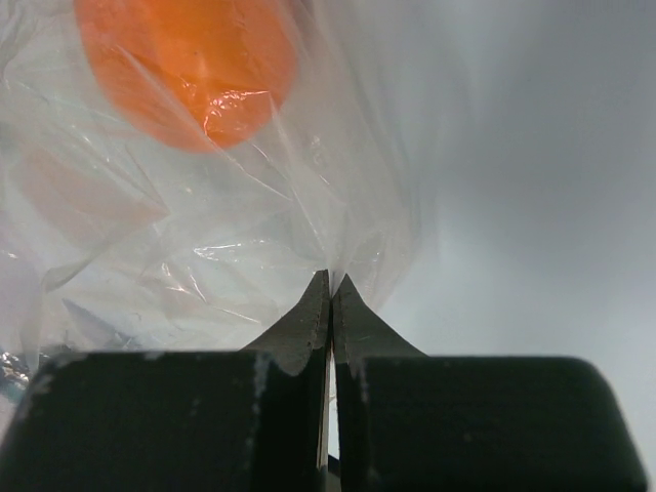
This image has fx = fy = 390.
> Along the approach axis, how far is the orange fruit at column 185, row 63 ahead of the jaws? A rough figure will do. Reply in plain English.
Depth-wise, along the approach, the orange fruit at column 185, row 63 lies in front of the fingers by 8 centimetres.
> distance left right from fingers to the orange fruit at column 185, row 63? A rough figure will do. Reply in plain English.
Seen from the wrist camera, the orange fruit at column 185, row 63 is offset from the fingertips by 6 centimetres left.
